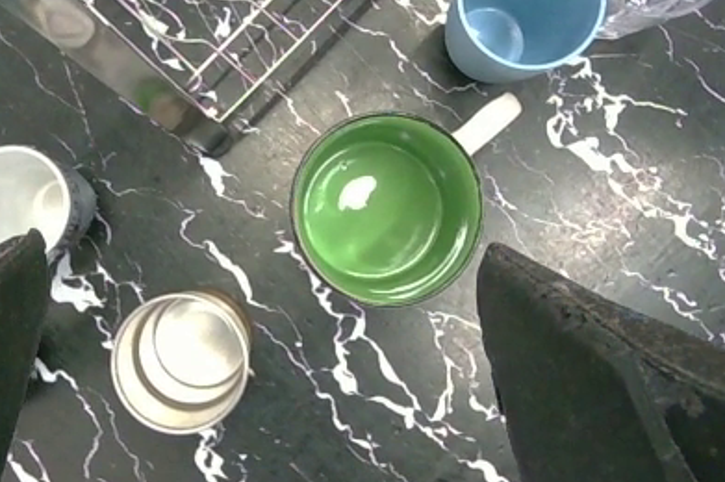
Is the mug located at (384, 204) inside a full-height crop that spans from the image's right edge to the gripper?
Yes
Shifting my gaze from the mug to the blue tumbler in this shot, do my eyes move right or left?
Right
